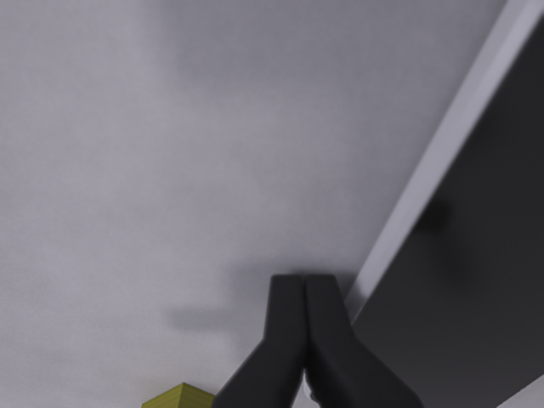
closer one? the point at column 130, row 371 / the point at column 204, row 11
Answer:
The point at column 204, row 11.
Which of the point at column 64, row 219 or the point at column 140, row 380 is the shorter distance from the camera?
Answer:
The point at column 64, row 219.
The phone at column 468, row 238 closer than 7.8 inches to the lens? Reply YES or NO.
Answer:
YES.
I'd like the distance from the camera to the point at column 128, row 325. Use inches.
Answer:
4.9 inches.
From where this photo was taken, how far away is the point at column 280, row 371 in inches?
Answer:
3.1 inches.
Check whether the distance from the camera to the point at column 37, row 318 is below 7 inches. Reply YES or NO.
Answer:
YES.
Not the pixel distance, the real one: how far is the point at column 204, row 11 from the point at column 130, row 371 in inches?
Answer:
5.3 inches.
